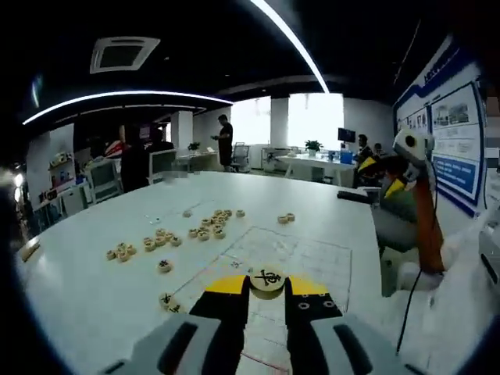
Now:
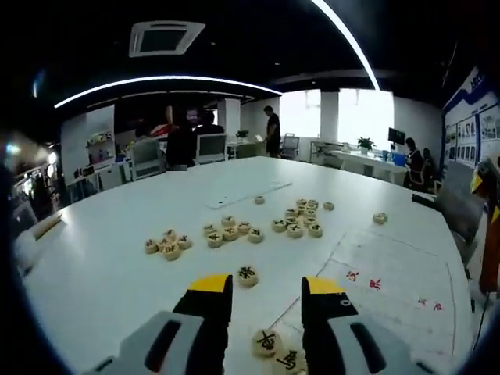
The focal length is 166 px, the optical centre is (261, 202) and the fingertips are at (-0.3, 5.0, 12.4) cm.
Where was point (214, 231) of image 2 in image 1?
[149, 240]
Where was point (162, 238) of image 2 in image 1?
[117, 248]
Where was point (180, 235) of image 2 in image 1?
[128, 245]
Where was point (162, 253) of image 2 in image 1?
[118, 258]
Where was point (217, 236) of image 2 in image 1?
[151, 243]
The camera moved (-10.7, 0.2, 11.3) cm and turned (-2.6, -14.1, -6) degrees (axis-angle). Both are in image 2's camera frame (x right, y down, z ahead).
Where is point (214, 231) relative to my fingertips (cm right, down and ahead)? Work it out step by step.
Match in image 1: (149, 240)
Lens distortion: too large to triangulate
Estimated depth: about 27.4 cm
Right of the camera: about -8.1 cm
Down from the camera: about 5.0 cm
From the fingertips = (right, down, depth) - fingertips = (-8.1, 5.0, 27.4) - (-0.3, 5.0, 12.4) = (-7.8, 0.0, 15.0) cm
Between the fingers? no
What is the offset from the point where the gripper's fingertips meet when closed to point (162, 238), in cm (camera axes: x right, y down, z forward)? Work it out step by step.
Match in image 1: (117, 248)
Lens distortion: too large to triangulate
Estimated depth: about 24.5 cm
Right of the camera: about -17.2 cm
Down from the camera: about 6.2 cm
From the fingertips = (right, down, depth) - fingertips = (-17.2, 6.2, 24.5) - (-0.3, 5.0, 12.4) = (-16.9, 1.2, 12.1) cm
Between the fingers? no
